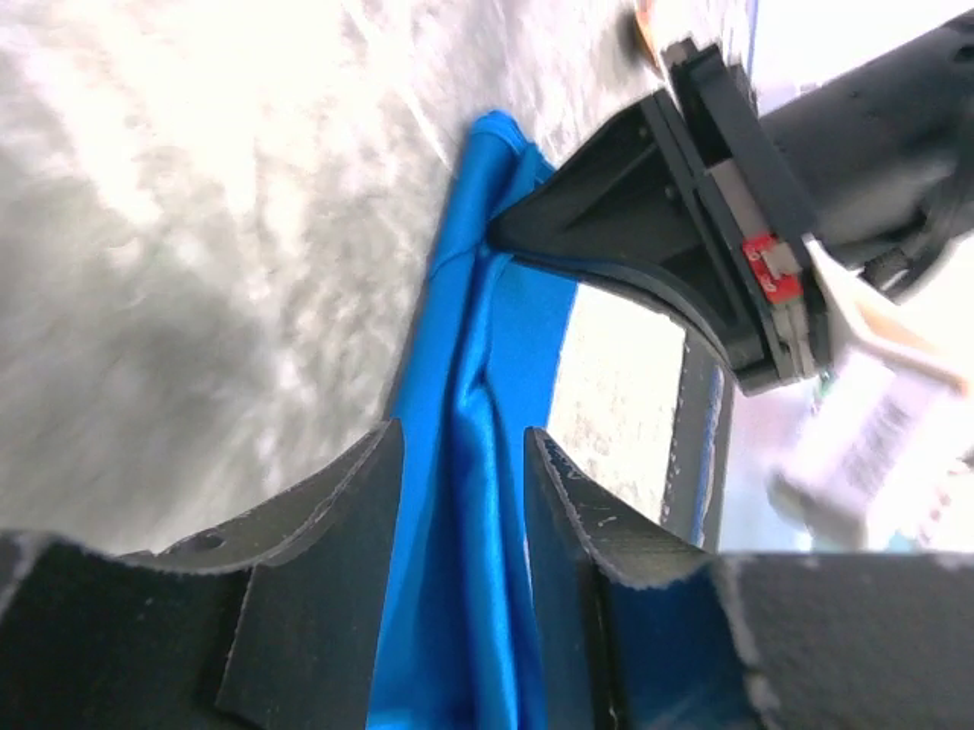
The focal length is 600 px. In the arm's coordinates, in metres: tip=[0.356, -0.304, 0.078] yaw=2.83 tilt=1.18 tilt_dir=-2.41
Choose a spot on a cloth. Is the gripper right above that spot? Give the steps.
Cloth: pixel (458, 660)
Spot straight below the gripper: (311, 429)
Gap right in the image ≈ 0.053 m
Gap up in the image ≈ -0.086 m
Image right, in the arm's axes = (cos(yaw), sin(yaw)) = (cos(2.83), sin(2.83)) = (-0.952, 0.307)
Image up, in the arm's axes = (-sin(yaw), cos(yaw)) = (-0.307, -0.952)
Move = gap right × image right + gap up × image up = 0.053 × (-0.952, 0.307) + (-0.086) × (-0.307, -0.952) = (-0.024, 0.098) m
Goal = tip + move = (0.356, -0.304) + (-0.024, 0.098) = (0.332, -0.206) m
Distance to move = √((-0.024)² + 0.098²) = 0.101 m
Lined up (within 0.02 m)? 0.101 ≥ 0.02, so no
